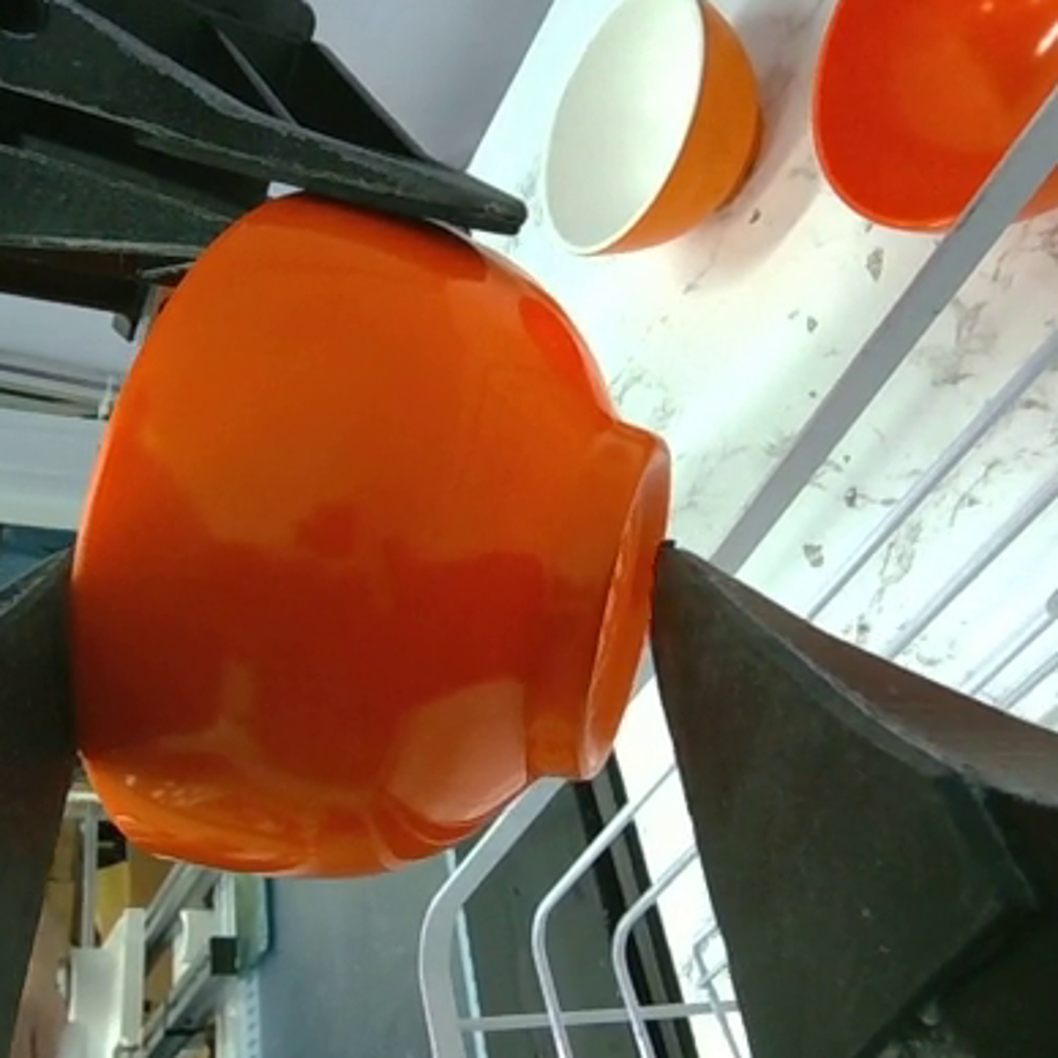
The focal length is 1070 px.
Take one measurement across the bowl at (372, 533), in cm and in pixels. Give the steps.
Actual span: about 9.3 cm
Opposite edges: (296, 875), (443, 229)
Span in the image = sqrt((443 - 296)^2 + (875 - 229)^2) = 663 px
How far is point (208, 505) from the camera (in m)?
0.127
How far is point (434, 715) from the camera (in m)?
0.131
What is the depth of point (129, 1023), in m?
1.027
